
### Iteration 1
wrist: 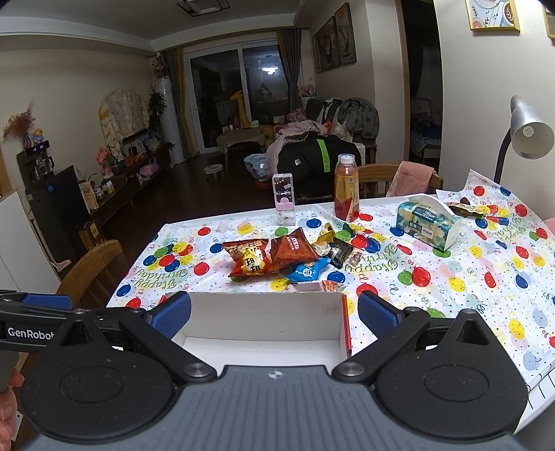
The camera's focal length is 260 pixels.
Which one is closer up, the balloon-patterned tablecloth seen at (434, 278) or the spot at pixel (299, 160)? The balloon-patterned tablecloth seen at (434, 278).
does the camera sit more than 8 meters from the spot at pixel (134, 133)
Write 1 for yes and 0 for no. 0
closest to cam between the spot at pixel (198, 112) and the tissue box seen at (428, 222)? The tissue box seen at (428, 222).
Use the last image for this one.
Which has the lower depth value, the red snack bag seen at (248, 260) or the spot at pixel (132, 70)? The red snack bag seen at (248, 260).
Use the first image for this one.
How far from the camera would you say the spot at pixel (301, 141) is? 2.11 meters.

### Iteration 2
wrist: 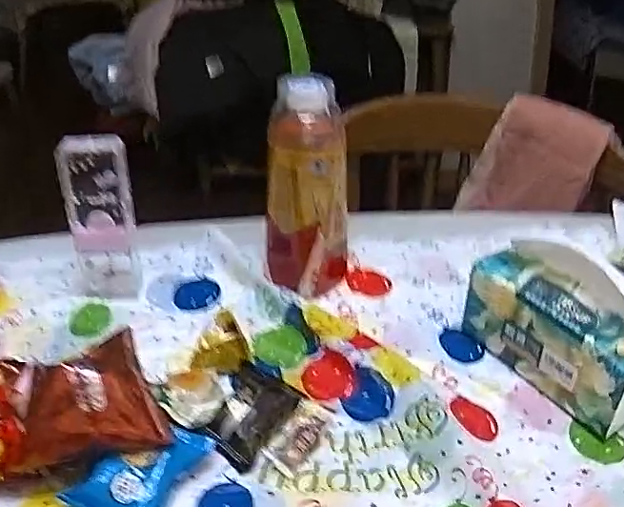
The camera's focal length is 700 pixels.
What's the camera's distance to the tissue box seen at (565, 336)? 0.50 meters.
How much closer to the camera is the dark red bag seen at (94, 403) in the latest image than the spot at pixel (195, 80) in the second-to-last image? 3.94 meters.

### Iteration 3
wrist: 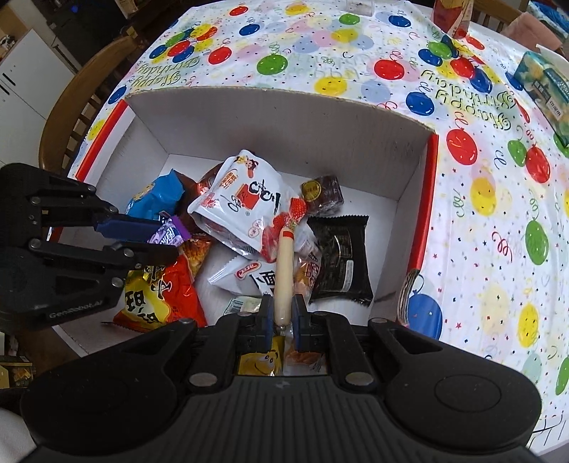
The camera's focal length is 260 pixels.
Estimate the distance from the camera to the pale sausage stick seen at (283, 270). 0.15 meters.
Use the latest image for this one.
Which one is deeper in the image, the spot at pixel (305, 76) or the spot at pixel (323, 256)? The spot at pixel (305, 76).
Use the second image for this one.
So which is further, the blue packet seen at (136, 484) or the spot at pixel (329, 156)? The spot at pixel (329, 156).
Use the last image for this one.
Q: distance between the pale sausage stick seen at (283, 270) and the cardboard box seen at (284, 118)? 0.12 meters.
